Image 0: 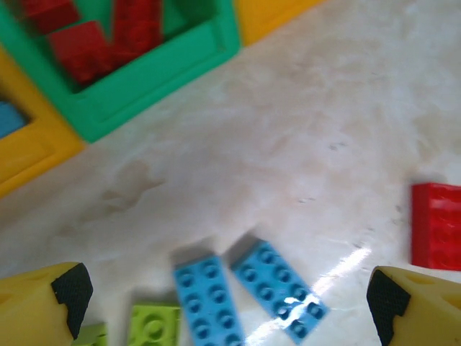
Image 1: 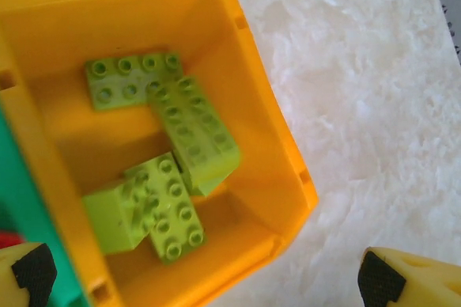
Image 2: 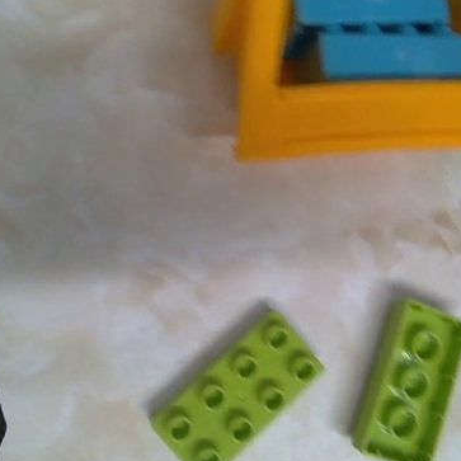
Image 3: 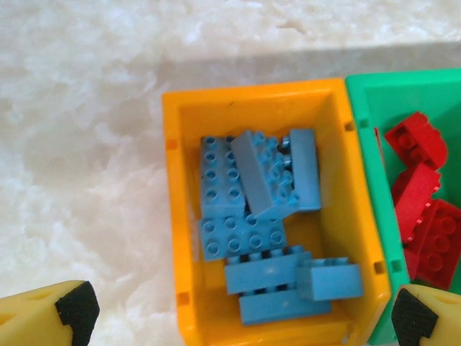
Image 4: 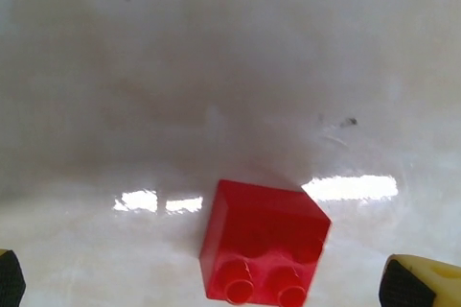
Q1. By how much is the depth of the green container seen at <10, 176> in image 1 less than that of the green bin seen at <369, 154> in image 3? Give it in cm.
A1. 7.5 centimeters

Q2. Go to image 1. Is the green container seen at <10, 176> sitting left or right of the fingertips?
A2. left

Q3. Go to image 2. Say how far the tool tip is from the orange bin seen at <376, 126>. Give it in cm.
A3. 12.5 centimeters

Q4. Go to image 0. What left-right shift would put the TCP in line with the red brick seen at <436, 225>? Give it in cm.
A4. right by 15.4 centimeters

